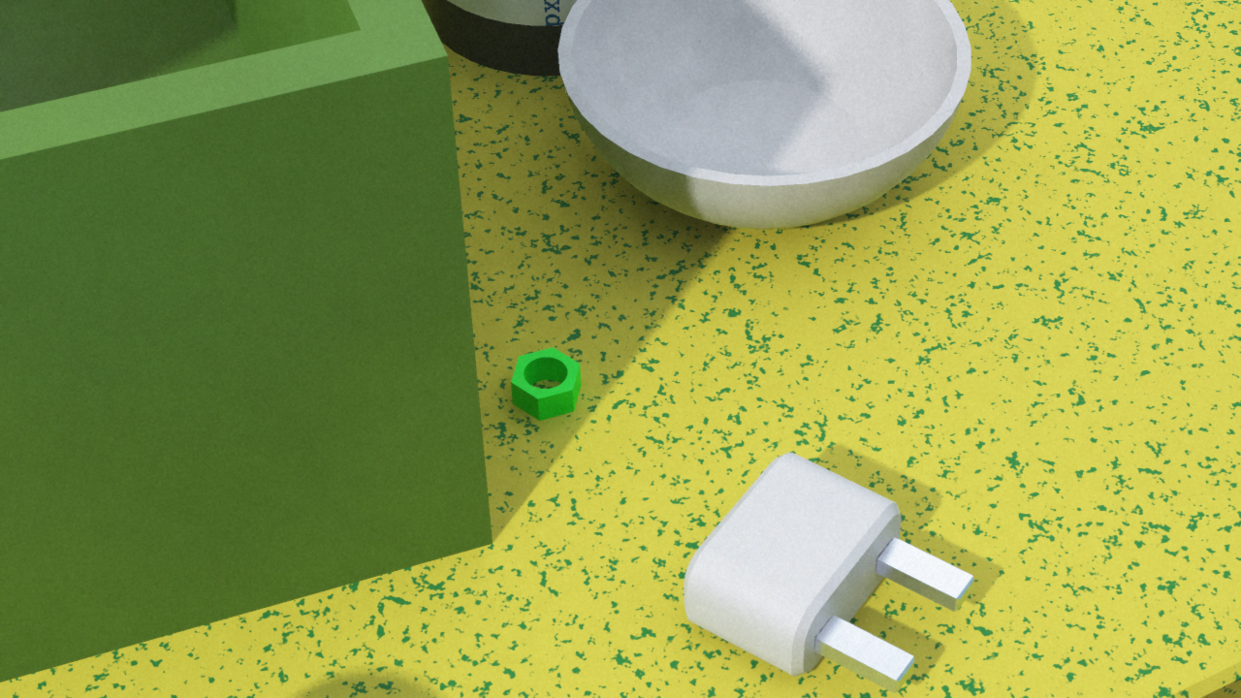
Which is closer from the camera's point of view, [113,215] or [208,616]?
[113,215]

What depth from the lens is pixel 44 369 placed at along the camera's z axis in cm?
37.8

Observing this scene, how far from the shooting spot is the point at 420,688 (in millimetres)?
424

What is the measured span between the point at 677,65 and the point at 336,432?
0.161m

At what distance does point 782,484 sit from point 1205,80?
0.582 feet

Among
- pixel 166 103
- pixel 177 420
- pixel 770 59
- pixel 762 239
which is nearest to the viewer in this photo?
pixel 166 103

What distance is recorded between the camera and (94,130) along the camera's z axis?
1.149 ft

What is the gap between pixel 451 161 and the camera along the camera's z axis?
37.7 centimetres

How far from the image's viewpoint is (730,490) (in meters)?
0.456

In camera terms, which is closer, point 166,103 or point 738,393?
point 166,103

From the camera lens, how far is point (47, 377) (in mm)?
379

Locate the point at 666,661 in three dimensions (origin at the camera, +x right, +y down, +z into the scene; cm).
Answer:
(0.9, 5.8, 42.7)

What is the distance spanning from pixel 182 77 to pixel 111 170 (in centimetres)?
1.8

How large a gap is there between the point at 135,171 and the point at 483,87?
0.196 meters

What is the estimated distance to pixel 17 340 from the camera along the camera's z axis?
37.1cm

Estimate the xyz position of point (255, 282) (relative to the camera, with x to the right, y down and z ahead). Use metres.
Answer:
(-0.060, -0.011, 0.380)

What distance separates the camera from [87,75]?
546 millimetres
